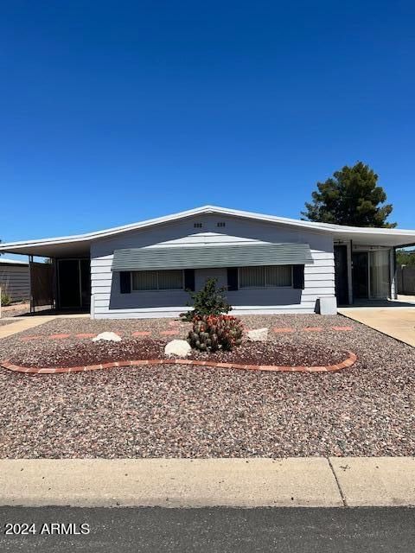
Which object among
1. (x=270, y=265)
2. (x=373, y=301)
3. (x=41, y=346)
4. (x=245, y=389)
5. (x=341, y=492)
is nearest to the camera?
(x=341, y=492)

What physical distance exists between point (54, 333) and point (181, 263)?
495 centimetres

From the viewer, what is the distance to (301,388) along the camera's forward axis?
570cm

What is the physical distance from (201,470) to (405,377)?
3.87m

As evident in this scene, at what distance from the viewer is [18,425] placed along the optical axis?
472 cm

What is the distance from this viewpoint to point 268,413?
4.92 meters

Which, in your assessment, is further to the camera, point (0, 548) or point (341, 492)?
point (341, 492)

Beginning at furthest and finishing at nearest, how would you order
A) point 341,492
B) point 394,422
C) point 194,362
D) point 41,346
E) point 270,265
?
point 270,265 → point 41,346 → point 194,362 → point 394,422 → point 341,492

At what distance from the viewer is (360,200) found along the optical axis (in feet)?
120

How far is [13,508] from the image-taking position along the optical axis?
3.24 metres

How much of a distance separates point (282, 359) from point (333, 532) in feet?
13.8

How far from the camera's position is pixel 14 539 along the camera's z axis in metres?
2.88

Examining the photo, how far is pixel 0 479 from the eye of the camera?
3627 mm

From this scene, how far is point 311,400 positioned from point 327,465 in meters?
1.53

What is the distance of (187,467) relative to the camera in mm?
3779

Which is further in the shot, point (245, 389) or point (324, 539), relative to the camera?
point (245, 389)

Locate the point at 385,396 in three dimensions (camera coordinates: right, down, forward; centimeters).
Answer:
(215, 145, 552)

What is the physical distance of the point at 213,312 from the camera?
848 cm

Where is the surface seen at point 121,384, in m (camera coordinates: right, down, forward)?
(-1.11, 1.39, 5.88)

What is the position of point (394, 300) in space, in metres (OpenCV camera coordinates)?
(8.12, 1.03, 19.77)

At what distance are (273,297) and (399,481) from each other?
40.0ft

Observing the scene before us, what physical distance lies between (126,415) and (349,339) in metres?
6.07

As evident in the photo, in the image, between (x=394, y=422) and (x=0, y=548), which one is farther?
(x=394, y=422)
